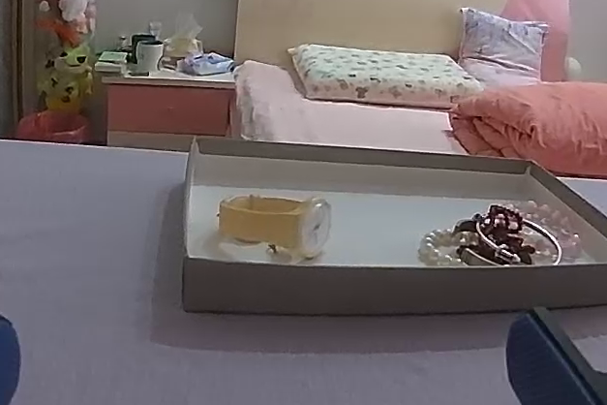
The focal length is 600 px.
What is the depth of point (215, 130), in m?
2.100
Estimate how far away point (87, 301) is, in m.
0.321
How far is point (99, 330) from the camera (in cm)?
29.8
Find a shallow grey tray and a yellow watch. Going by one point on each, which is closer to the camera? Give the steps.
Shallow grey tray: at (413, 286), depth ≈ 32.8 cm
Yellow watch: at (275, 220), depth ≈ 37.5 cm
Depths: 32.8 < 37.5
Closer: shallow grey tray
